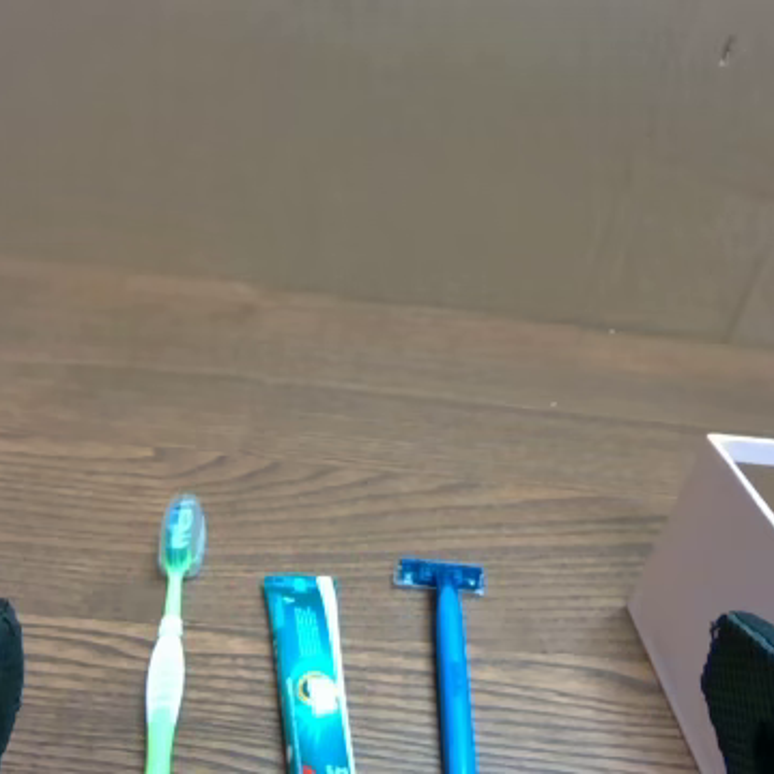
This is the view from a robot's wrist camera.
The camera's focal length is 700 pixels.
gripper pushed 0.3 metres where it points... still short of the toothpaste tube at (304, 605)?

no

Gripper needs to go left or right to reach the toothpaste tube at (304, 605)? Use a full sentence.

With respect to the fingers, the toothpaste tube at (304, 605) is located on the left.

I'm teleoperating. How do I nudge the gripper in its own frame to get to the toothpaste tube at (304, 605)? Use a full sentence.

In the end effector's frame, the offset from the fingertips to the toothpaste tube at (304, 605) is 0.028 metres left, 0.143 metres down and 0.157 metres forward.

